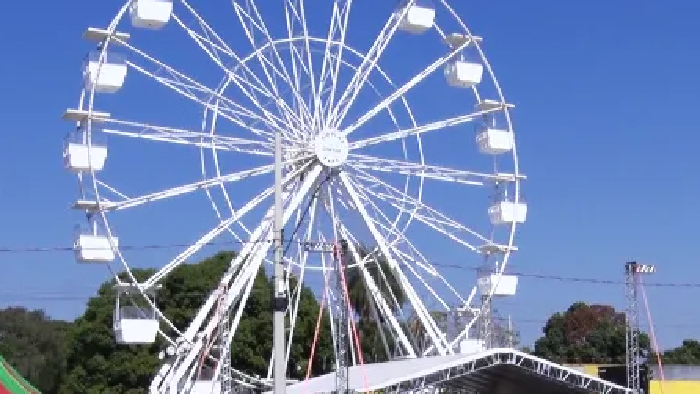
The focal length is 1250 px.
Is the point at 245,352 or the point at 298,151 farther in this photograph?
the point at 245,352

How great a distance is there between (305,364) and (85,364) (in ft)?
44.4

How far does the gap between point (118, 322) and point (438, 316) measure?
18.0 m

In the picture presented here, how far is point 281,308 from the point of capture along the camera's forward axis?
97.4 ft

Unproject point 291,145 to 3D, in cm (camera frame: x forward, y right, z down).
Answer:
(4193, -197, -173)

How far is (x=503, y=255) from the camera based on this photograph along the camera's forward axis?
46.1 m

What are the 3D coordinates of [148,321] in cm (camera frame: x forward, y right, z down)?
(4045, -652, 401)

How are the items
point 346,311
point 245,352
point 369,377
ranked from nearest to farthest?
point 346,311 < point 369,377 < point 245,352

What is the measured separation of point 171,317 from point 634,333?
1584 inches

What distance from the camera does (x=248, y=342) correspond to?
7080 cm

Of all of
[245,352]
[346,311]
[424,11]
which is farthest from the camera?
[245,352]

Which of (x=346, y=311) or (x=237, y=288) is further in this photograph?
(x=237, y=288)

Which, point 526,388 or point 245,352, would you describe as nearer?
point 526,388

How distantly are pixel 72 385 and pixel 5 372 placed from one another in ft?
106

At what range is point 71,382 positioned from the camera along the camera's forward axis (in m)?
75.0

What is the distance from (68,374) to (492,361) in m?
46.4

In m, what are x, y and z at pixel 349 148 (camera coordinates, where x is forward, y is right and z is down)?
(42.64, -0.02, -1.66)

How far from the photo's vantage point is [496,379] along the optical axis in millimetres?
41801

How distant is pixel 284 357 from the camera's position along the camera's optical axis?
30.6 m

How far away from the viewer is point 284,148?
41.9 m

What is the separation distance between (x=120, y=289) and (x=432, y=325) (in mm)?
11378

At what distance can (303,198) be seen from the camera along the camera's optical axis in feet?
137

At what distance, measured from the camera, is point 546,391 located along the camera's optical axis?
4213 cm
